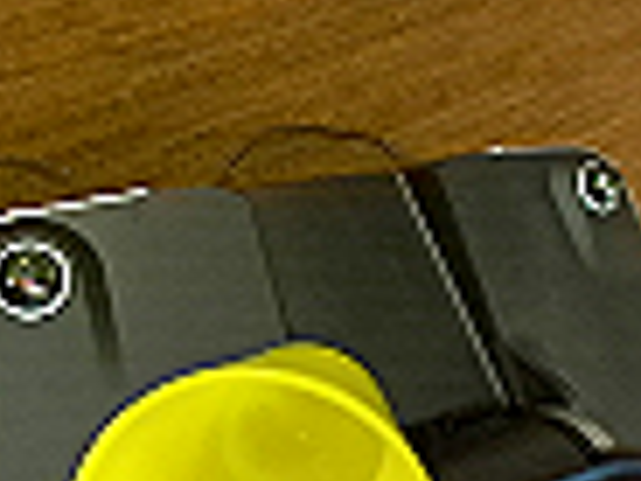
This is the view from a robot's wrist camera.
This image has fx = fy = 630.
What's the as-the-crow-flies distance from the yellow bowl @ column 240, row 477 to the surface at column 637, row 73?
Around 105.6 centimeters, point to point.

Not the pixel distance, the real one: how far is the surface at column 477, row 233 from the surface at column 581, row 407?
Around 18.0 centimeters, point to point.

So how far away from us is the surface at column 637, row 73 in this picture?
Close to 102.8 centimeters.

